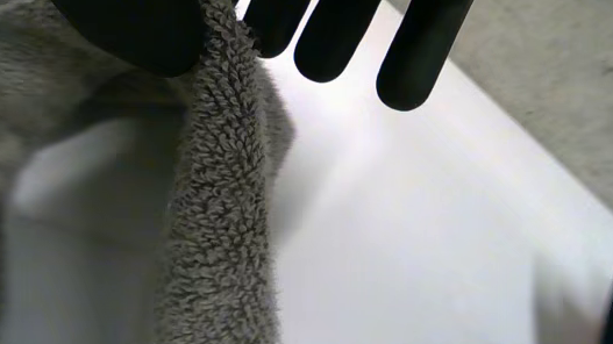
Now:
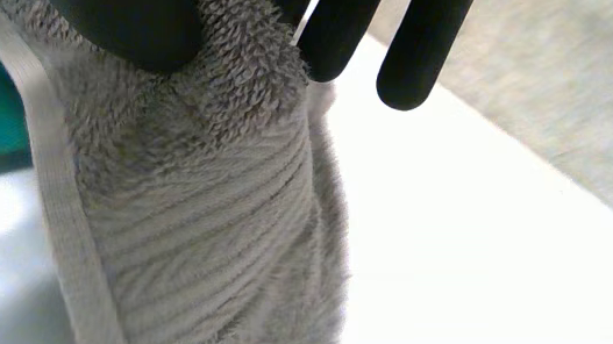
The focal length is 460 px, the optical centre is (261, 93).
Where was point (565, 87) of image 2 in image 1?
[548, 45]
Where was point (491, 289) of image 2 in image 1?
[408, 238]
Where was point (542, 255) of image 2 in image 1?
[477, 208]
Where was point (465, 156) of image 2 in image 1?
[426, 106]
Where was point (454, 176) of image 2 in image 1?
[406, 125]
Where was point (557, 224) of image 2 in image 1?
[505, 180]
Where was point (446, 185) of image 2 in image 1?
[394, 134]
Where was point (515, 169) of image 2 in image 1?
[479, 123]
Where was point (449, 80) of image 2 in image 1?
hidden
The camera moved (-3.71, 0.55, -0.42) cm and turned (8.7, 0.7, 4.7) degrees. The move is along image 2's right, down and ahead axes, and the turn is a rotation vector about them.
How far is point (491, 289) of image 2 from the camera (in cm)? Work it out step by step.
Same point in image 1: (408, 238)
Lens distortion: small
Without the rotation = (408, 238) rotated by (-8.7, -0.7, -4.7) degrees = (425, 305)
Disparity in x = 425 - 491 = -66 px
Pixels from centre = 425 - 261 = 164 px
Depth = (focal length * move right - pixels from centre * move ahead) / disparity = (460 * (-3.71) - 164 * (-0.42)) / (-66) = (-1706.6 - (-68.88)) / (-66) = -1637.72 / (-66) = 24.8 cm
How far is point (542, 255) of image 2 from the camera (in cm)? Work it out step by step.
Same point in image 1: (477, 208)
Lens distortion: small
Without the rotation = (477, 208) rotated by (-8.7, -0.7, -4.7) degrees = (492, 266)
Disparity in x = 492 - 542 = -50 px
Pixels from centre = 492 - 261 = 231 px
Depth = (focal length * move right - pixels from centre * move ahead) / disparity = (460 * (-3.71) - 231 * (-0.42)) / (-50) = (-1706.6 - (-97.02)) / (-50) = -1609.58 / (-50) = 32.2 cm
